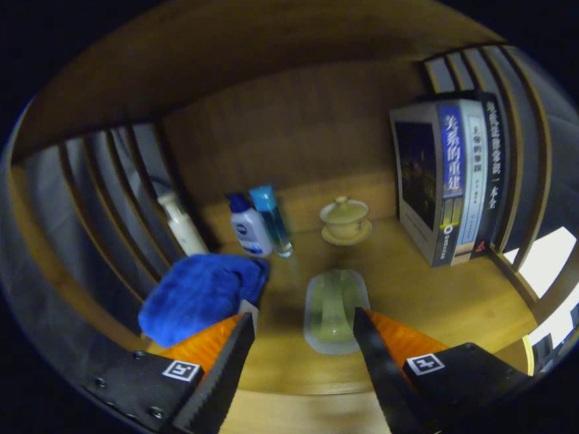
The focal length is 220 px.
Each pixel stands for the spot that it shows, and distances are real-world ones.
**Question:** What's the length of the vector from the point at (x=354, y=123) to the point at (x=391, y=277)?
**Answer:** 12.2 inches

**Question:** how far is it the cream lidded cup near (x=344, y=217) to the point at (x=162, y=261)
**Answer:** 13.3 inches

**Question:** What's the camera's distance to the blue cap near (x=264, y=195)?
**Answer:** 13.3 inches

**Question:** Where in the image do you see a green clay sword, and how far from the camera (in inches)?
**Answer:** green clay sword not visible

**Question:** Distance of the point at (x=398, y=244) from camera < 30 inches? Reply YES or NO.
**Answer:** YES

**Question:** Point to the blue cloth, then give the depth in inches.
**Answer:** (x=197, y=296), 9.5 inches

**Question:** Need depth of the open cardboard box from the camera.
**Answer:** open cardboard box not found

**Question:** Find the wooden countertop and give the pixel.
**Answer:** (x=441, y=294)

